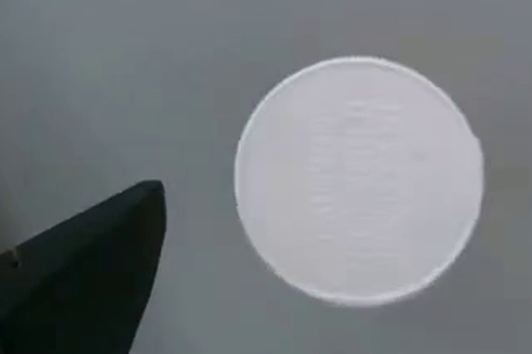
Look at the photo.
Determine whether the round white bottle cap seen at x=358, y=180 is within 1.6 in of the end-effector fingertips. yes
